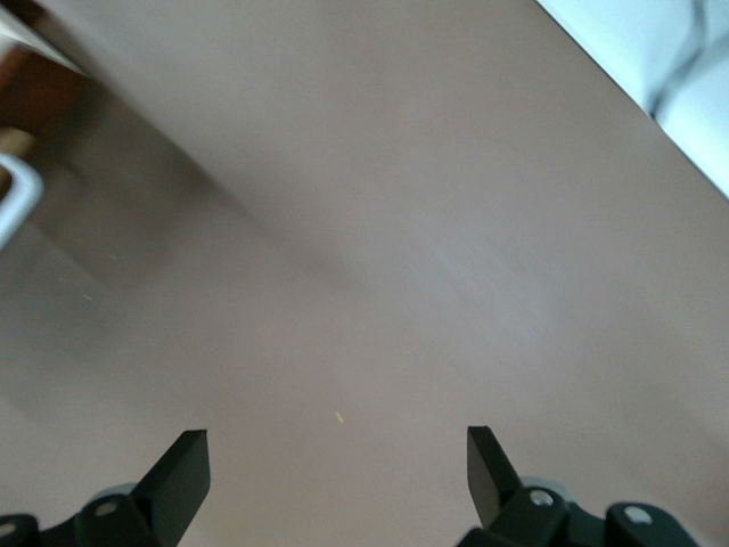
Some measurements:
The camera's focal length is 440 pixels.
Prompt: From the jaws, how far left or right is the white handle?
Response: 252 mm left.

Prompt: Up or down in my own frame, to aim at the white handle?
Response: Up.

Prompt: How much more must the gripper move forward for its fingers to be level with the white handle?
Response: 185 mm.

